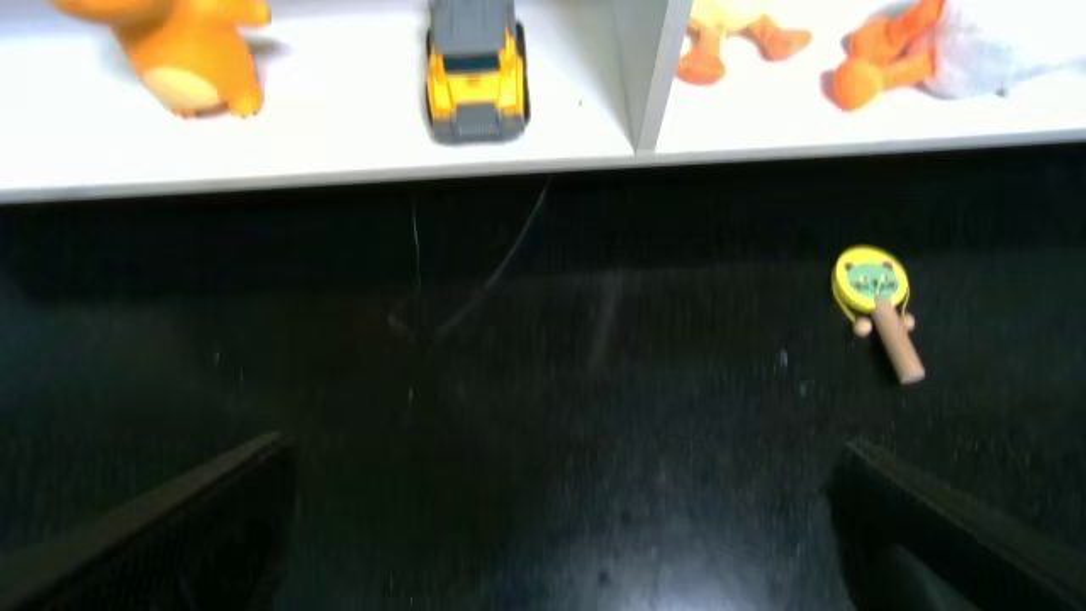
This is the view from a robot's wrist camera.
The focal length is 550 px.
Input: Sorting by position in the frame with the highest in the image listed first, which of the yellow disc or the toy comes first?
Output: the toy
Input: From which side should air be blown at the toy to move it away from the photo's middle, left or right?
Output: right
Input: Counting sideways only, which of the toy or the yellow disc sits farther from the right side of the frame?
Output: the toy
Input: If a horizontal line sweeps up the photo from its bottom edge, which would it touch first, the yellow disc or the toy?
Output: the yellow disc
